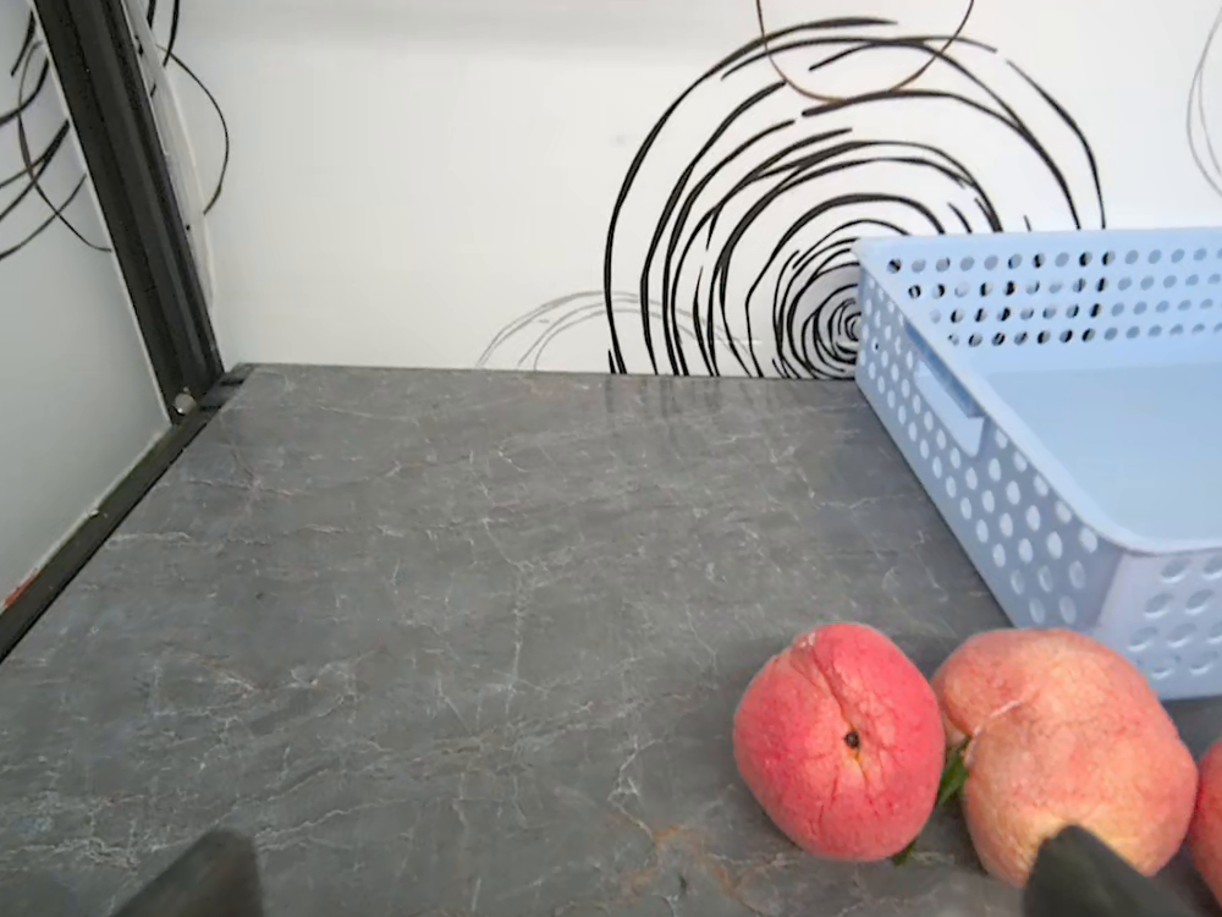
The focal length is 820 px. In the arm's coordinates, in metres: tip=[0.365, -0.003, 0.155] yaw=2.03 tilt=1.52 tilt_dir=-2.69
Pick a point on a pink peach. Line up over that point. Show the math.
Pink peach: at (838, 754)
Where the gripper would land: below the image
Gap right in the image ≈ 0.059 m
Gap up in the image ≈ 0.099 m
Image right, in the arm's axes = (cos(yaw), sin(yaw)) = (cos(2.03), sin(2.03)) = (-0.443, 0.896)
Image up, in the arm's axes = (-sin(yaw), cos(yaw)) = (-0.896, -0.443)
Move = gap right × image right + gap up × image up = 0.059 × (-0.443, 0.896) + 0.099 × (-0.896, -0.443) = (-0.115, 0.009) m
New position = tip + move = (0.365, -0.003) + (-0.115, 0.009) = (0.250, 0.006) m
Distance to move = √((-0.115)² + 0.009²) = 0.115 m
Already lined up (within 0.02 m)? 0.115 ≥ 0.02, so no
